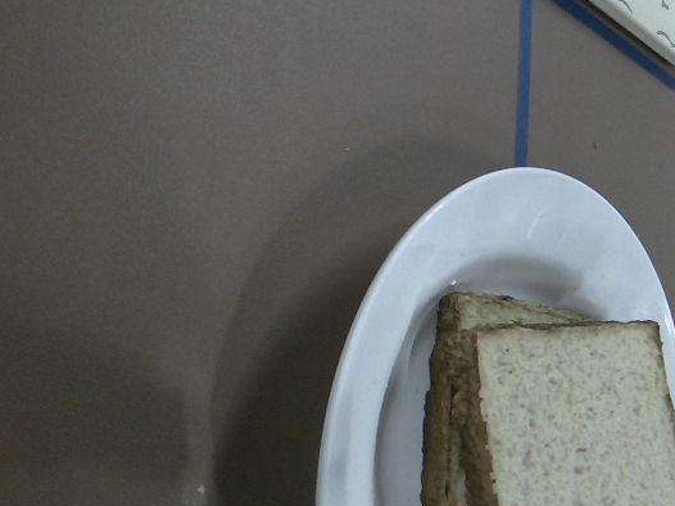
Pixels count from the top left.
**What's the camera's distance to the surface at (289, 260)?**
201 mm

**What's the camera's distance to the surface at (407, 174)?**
239 mm

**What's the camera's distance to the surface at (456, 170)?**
257 mm

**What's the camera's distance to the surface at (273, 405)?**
193 mm

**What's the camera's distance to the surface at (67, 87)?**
164 mm

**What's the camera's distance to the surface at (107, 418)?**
162 mm

